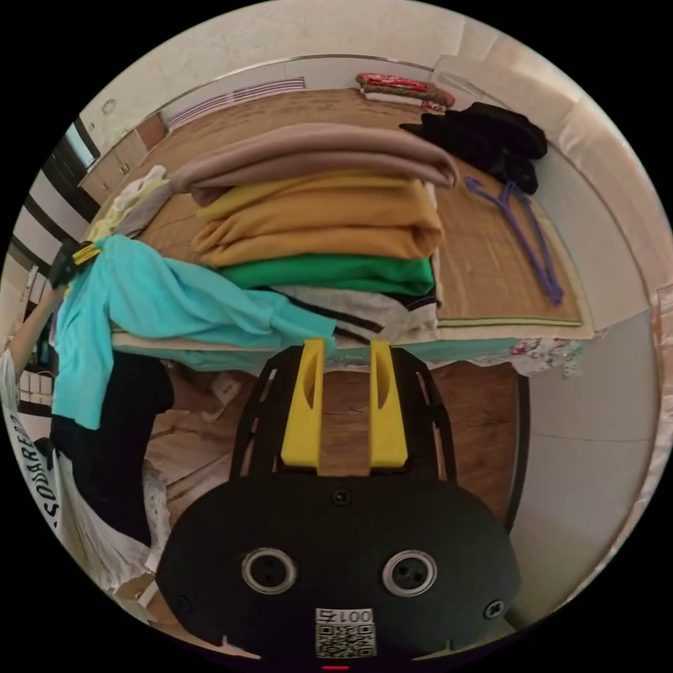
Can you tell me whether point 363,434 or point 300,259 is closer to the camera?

Point 300,259.

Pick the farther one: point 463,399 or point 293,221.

Point 463,399.

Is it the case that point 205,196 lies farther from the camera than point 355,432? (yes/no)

No.

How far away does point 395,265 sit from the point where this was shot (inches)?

About 8.2 inches.

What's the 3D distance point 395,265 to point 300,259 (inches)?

About 4.3 inches.

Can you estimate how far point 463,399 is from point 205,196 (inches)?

About 45.6 inches.

